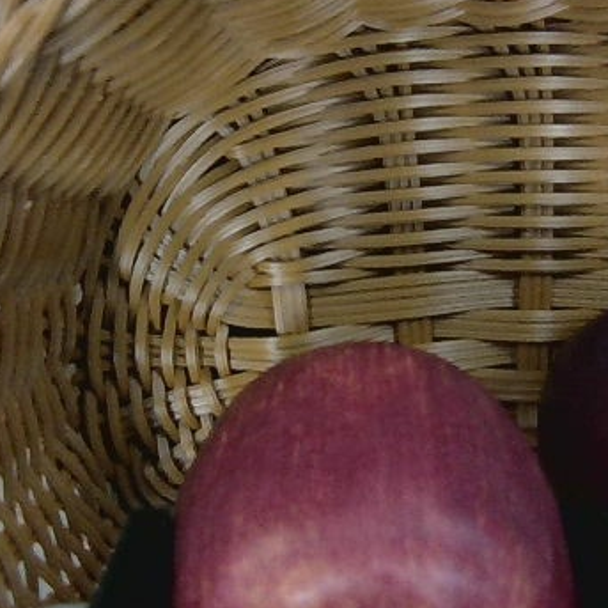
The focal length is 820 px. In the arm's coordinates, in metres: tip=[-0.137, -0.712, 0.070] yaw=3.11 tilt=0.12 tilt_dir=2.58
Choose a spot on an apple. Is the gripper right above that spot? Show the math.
Apple: pixel (367, 518)
Spot straight below the gripper: (328, 432)
Offset right in the image ~ -0.007 m (measured in the arm's xy plane; from this camera angle, the point appears right of the landing spot)
Offset up in the image ~ 0.026 m (measured in the arm's xy plane; from this camera angle, the point appears below the landing spot)
Image right, in the arm's axes = (cos(yaw), sin(yaw)) = (cos(3.11), sin(3.11)) = (-1.000, 0.032)
Image up, in the arm's axes = (-sin(yaw), cos(yaw)) = (-0.032, -1.000)
Move = offset right * image right + offset up * image up = -0.007 * (-1.000, 0.032) + 0.026 * (-0.032, -1.000) = (0.006, -0.026) m
New position = tip + move = (-0.137, -0.712) + (0.006, -0.026) = (-0.131, -0.738) m
Length of the move = sqrt(0.006**2 + (-0.026)**2) = 0.027 m
Lined up (within 0.02 m)? 0.027 >= 0.02, so no
